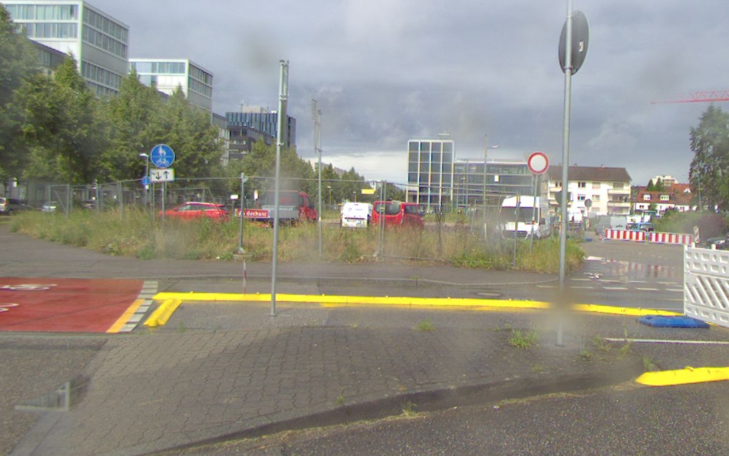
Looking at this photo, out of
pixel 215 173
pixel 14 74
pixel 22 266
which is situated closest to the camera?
pixel 22 266

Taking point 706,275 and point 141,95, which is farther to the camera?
point 141,95

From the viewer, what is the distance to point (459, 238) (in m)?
16.7

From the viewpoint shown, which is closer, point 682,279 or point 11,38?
point 682,279

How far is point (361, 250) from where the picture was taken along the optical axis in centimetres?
1612

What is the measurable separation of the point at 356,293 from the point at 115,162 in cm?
5353

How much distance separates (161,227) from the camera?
1678cm

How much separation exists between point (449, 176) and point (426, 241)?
7.10 ft

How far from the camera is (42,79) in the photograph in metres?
40.4

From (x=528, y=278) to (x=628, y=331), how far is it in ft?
25.2

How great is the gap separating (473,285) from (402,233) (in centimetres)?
228

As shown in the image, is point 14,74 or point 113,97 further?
point 113,97

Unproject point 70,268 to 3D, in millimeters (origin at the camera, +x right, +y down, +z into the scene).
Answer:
(-5875, 782, 13328)

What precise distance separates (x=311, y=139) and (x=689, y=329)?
9.25m

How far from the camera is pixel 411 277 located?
43.4ft

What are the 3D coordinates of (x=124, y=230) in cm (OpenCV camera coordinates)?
(-663, 7, 1831)

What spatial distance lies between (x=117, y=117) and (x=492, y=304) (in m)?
53.7

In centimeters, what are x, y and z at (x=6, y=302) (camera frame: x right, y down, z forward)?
(-459, 91, 863)

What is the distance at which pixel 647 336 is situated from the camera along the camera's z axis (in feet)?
24.4

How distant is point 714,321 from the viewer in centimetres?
846

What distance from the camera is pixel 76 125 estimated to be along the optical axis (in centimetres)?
4893

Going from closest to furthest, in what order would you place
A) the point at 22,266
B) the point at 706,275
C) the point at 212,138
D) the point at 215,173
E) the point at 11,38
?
the point at 706,275 < the point at 22,266 < the point at 11,38 < the point at 212,138 < the point at 215,173

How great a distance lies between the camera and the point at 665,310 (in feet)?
30.3
